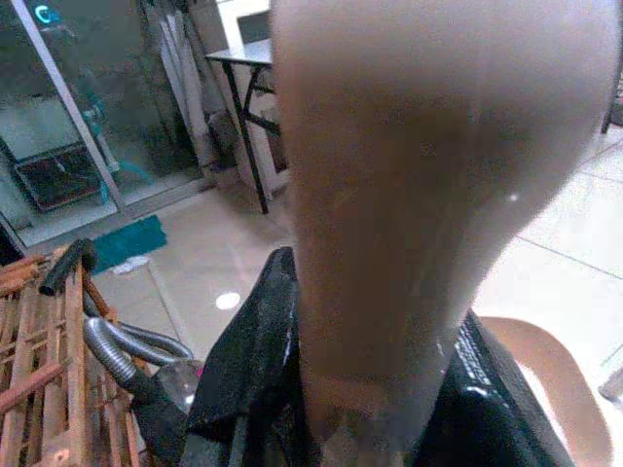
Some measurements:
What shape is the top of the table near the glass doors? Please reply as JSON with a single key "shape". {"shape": "rectangular"}
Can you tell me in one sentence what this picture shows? A blurry, brownish translucent object fills the middle of the view in a tiled room, with black material below it, a wooden slatted piece and a ribbed grey hose at the left, and a table and glass sliding doors in the background.
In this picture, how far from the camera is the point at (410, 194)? 5.0 cm
